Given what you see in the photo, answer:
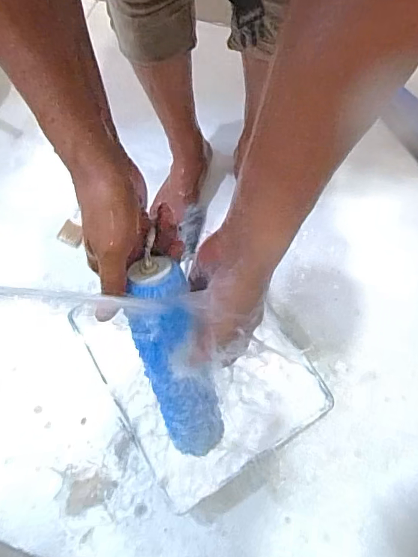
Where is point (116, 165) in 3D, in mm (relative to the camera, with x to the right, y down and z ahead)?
(-73, -90, 346)

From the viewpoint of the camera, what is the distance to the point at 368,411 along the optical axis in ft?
2.311

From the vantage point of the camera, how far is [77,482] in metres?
0.689

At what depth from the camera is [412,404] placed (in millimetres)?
701

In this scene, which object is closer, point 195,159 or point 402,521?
point 402,521

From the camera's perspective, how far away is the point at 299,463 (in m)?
0.682

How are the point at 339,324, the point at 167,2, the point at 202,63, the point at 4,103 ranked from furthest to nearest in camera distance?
1. the point at 4,103
2. the point at 202,63
3. the point at 339,324
4. the point at 167,2

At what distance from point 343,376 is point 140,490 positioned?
37.3 centimetres

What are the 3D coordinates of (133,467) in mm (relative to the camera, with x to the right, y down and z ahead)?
(-121, 301, 694)

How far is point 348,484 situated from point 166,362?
1.444ft

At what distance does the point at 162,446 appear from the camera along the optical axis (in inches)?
25.49

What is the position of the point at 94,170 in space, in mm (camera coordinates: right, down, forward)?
(-87, -83, 334)

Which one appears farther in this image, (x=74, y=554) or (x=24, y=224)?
(x=24, y=224)

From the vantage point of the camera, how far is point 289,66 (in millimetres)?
307

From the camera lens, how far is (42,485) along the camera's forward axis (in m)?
0.686

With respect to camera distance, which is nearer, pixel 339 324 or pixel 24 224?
pixel 339 324

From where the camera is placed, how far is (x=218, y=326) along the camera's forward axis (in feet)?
1.195

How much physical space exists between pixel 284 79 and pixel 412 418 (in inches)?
23.24

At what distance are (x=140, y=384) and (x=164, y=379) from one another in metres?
0.294

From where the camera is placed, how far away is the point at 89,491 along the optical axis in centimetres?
68.3

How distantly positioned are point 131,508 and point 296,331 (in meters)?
0.383

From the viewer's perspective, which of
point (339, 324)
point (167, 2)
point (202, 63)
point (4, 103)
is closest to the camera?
point (167, 2)

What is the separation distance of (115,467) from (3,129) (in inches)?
28.98
